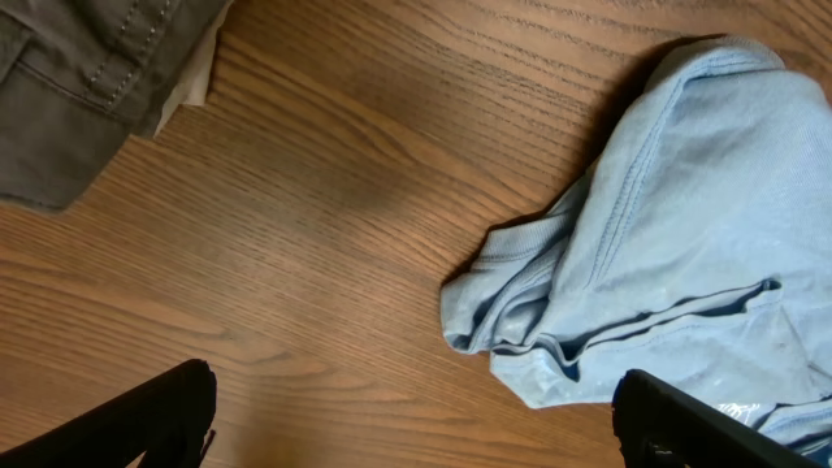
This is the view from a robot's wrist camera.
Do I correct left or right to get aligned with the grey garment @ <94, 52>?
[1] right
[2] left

2

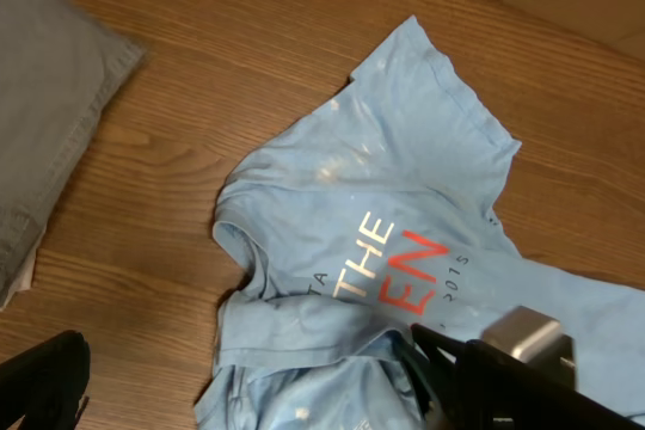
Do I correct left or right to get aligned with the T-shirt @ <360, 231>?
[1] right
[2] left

1

